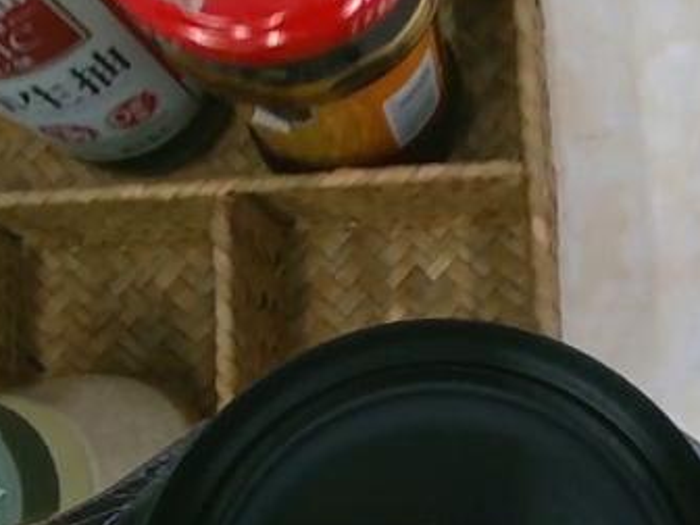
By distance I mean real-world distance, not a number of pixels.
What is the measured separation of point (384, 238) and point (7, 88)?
0.12m

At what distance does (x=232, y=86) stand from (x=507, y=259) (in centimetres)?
12.6

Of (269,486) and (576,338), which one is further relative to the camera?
(576,338)

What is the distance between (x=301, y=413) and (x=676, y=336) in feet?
0.67

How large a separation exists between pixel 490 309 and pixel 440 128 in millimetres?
60

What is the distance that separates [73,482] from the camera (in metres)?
0.20

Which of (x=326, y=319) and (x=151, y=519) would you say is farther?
(x=326, y=319)

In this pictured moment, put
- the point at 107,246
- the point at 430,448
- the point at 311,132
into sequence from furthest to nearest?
the point at 107,246
the point at 311,132
the point at 430,448

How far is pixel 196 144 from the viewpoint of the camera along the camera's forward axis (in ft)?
0.97

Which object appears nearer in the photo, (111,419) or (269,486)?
(269,486)

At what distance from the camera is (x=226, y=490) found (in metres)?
0.10

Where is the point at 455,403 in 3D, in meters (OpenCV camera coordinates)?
(0.012, 0.016, 0.098)

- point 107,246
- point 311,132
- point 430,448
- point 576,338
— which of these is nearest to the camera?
point 430,448

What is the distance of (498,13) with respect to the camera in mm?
297

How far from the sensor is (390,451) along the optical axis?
0.10m

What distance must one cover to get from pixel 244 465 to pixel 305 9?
0.09 m

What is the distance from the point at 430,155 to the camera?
10.60 inches

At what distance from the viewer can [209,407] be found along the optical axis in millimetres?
293

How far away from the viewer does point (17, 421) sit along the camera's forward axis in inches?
7.68

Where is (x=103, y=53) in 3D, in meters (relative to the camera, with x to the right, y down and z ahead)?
(-0.058, -0.050, 0.227)

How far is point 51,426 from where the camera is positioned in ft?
0.67

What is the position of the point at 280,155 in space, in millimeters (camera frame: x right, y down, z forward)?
(-18, -28, 247)

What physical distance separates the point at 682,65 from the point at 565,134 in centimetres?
4.5
